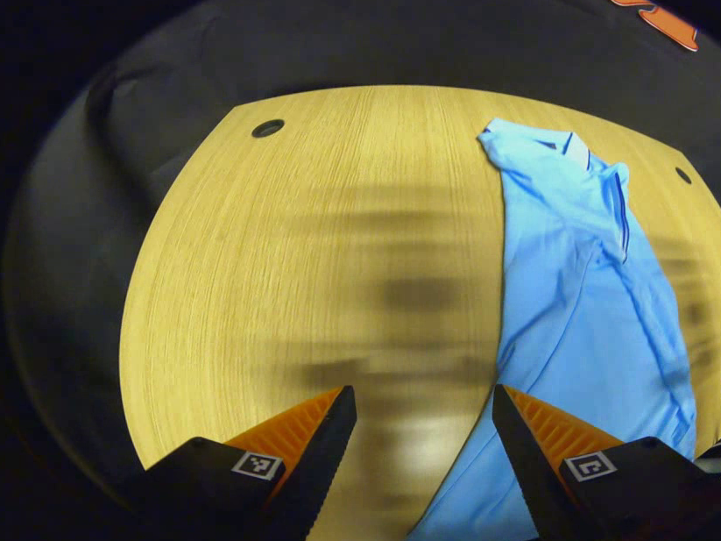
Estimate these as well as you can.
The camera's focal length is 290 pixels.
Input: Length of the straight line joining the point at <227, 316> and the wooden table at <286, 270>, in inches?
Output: 3.2 inches
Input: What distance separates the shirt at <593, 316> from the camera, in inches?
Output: 7.8 inches
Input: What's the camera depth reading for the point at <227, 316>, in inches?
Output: 10.3 inches
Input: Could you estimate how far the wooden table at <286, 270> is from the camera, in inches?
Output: 10.8 inches
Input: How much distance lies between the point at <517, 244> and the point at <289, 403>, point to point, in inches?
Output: 10.7 inches
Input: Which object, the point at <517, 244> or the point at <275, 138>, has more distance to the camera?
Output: the point at <275, 138>
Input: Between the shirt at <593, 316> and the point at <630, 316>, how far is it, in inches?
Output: 2.4 inches
